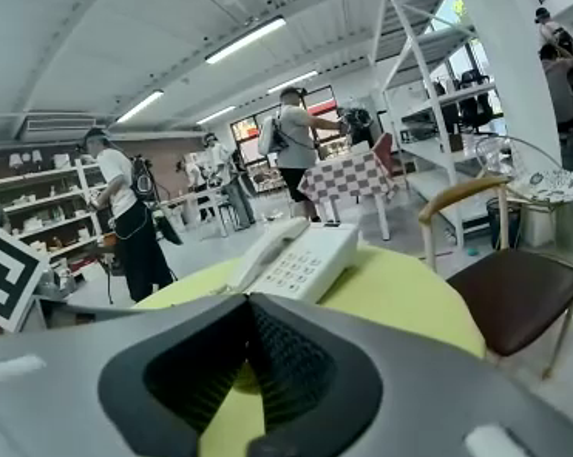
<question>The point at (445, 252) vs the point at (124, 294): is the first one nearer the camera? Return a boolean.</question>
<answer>true</answer>
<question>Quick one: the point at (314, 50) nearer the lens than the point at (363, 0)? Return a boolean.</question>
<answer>false</answer>
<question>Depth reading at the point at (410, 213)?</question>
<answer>The point at (410, 213) sits about 232 centimetres away.</answer>
